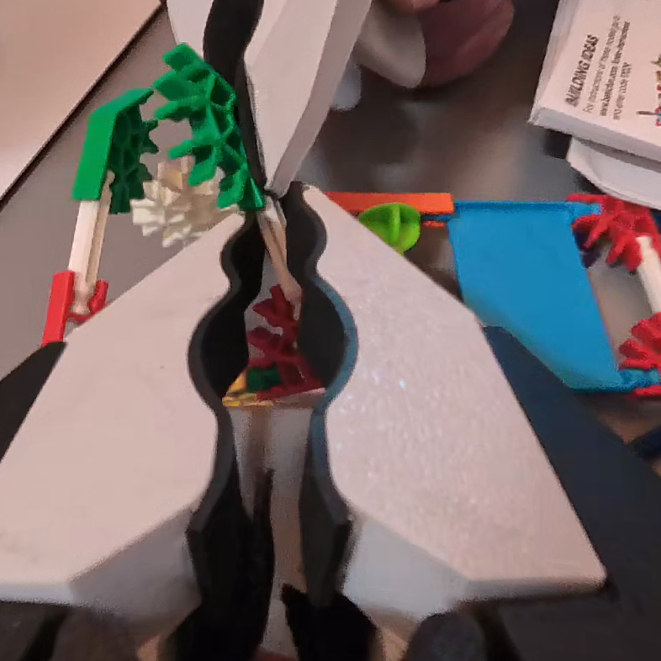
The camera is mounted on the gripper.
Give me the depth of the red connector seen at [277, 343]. 14.6 cm
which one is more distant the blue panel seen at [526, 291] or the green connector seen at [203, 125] the blue panel
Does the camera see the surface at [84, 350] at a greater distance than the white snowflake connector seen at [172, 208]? no
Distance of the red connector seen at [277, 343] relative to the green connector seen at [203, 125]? 4.8 cm
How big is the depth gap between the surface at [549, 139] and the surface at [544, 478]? 16.0 cm
